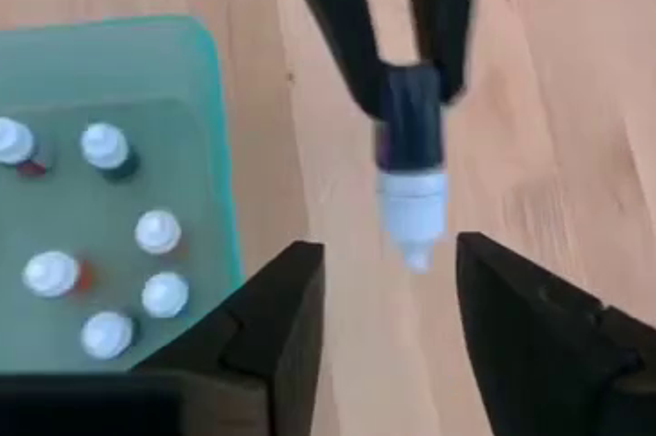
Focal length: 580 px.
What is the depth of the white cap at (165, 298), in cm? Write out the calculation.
True size ≈ 1.9 cm
Opposite edges: (165, 273), (165, 318)
Size in pixels = 318 - 273 = 45 px
Distance = focal length · true size / size in pixels = 580 · 1.9 / 45 = 24.5 cm
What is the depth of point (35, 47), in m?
0.233
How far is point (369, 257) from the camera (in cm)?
28.6
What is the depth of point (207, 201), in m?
0.280
